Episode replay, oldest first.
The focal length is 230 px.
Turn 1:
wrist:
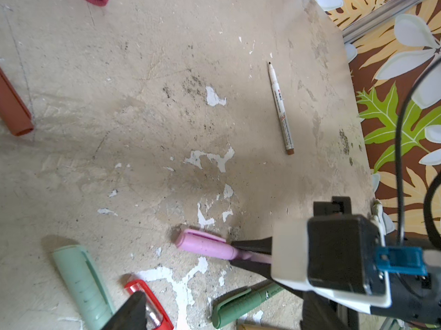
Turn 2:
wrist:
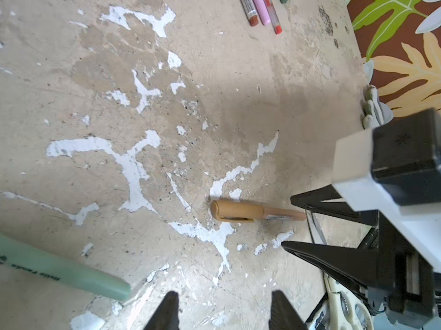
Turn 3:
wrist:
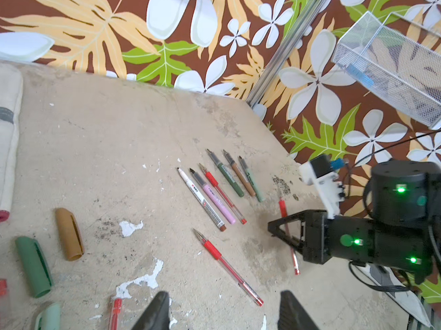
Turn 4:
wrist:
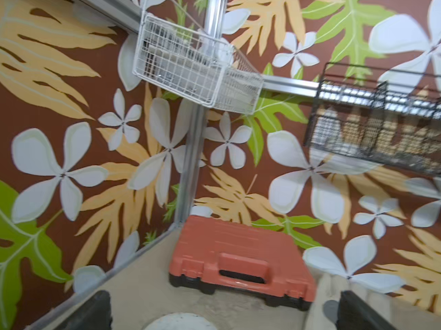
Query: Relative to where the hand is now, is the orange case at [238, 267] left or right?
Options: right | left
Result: right
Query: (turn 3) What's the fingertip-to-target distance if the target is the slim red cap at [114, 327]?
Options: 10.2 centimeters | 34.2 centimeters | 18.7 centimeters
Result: 18.7 centimeters
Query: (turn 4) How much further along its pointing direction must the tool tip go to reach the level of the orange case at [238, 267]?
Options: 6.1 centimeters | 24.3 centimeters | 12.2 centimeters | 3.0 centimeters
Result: 24.3 centimeters
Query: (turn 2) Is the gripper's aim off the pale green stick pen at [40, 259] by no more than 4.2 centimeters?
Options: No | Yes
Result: No
